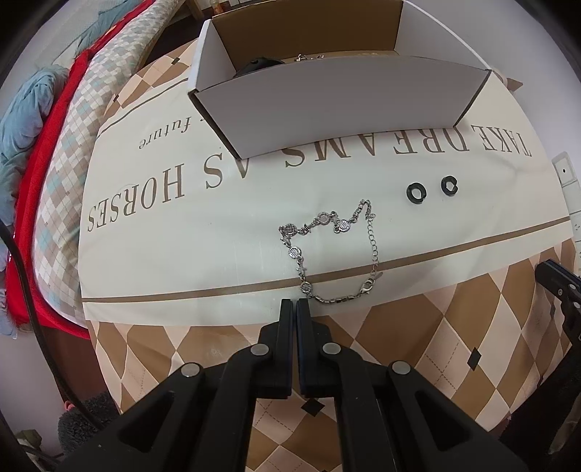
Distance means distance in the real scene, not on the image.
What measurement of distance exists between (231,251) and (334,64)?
122 millimetres

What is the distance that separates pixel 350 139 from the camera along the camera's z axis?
13.9 centimetres

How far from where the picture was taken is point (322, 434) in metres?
0.111

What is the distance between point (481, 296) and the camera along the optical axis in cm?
11.1

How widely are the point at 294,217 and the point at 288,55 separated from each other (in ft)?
0.552

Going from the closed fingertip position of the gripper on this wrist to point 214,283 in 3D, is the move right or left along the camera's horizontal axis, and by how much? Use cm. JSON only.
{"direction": "left", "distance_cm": 5.0}

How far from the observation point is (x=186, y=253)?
14.3cm

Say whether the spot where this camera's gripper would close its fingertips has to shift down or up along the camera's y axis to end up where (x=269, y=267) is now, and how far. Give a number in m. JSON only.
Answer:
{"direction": "up", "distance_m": 0.023}

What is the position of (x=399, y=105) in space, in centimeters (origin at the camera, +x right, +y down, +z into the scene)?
(6.7, -8.8, 10.7)

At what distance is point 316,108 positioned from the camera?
10.7 centimetres

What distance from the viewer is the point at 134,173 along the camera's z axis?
165 mm

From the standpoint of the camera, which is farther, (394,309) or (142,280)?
(142,280)

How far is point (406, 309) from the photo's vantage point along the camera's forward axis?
119 mm

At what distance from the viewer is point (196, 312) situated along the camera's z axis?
0.445ft

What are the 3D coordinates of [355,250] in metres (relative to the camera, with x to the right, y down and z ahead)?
(0.037, 0.002, 0.128)

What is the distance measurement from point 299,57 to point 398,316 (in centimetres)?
23.2

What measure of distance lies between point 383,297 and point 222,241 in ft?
0.350

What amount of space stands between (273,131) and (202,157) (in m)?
0.065

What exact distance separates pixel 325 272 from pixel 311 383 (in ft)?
0.237

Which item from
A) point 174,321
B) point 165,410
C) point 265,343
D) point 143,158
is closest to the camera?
point 165,410

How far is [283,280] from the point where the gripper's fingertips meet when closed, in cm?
1.6

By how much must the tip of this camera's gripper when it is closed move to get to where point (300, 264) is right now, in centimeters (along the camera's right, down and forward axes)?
(0.5, -2.5, 0.1)

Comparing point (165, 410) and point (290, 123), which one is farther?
point (290, 123)

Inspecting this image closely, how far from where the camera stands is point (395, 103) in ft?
0.346

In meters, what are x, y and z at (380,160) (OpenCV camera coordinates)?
(0.059, -0.058, 0.134)

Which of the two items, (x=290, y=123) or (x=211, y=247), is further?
(x=211, y=247)

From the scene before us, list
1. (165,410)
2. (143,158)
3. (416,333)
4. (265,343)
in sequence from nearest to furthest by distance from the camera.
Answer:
(165,410) < (265,343) < (416,333) < (143,158)
